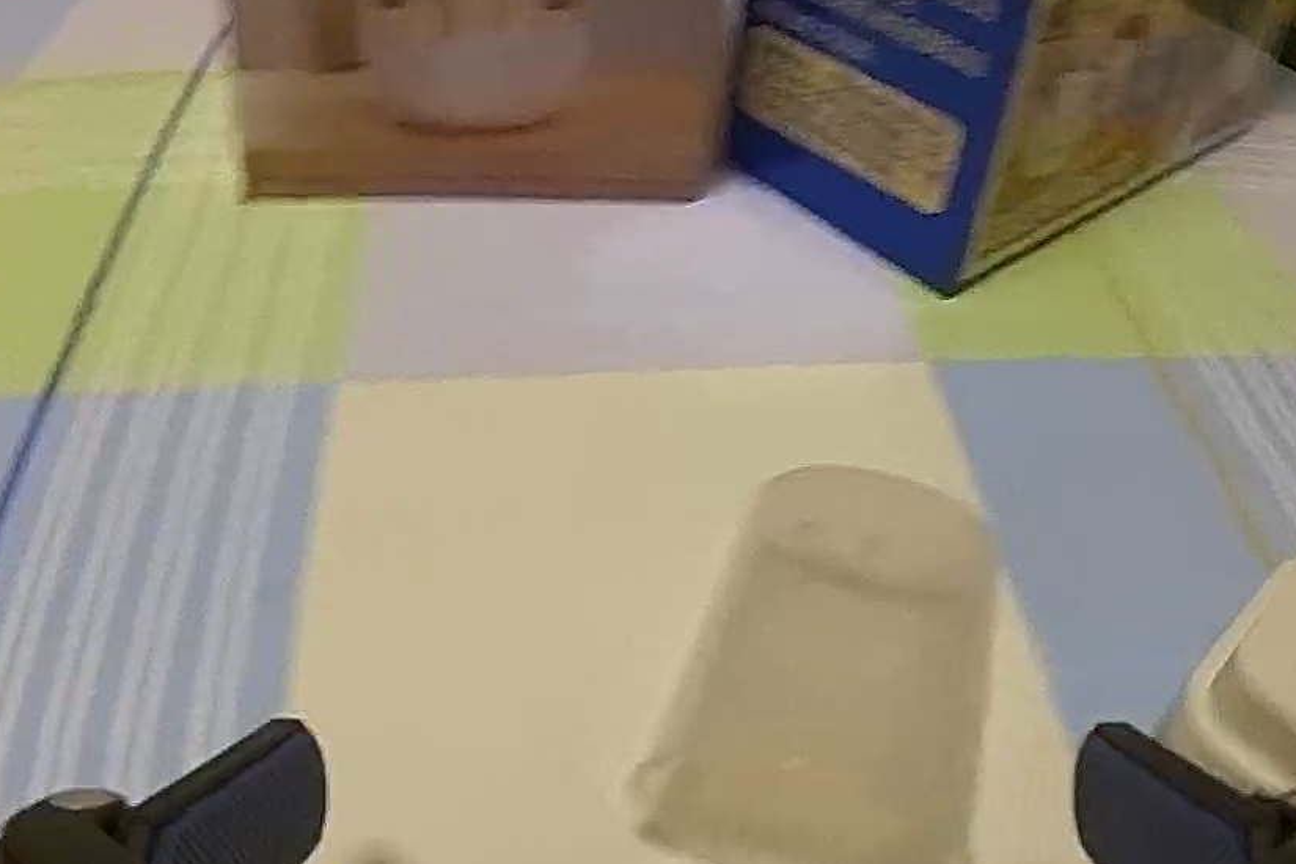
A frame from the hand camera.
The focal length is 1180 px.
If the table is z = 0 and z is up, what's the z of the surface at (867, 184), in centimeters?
1.9
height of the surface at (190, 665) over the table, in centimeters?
0.0
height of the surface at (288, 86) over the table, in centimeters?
3.6
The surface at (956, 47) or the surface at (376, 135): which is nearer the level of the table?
surface at (376, 135)
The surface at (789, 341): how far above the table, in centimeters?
0.0
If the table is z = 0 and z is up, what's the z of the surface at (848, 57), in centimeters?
5.2
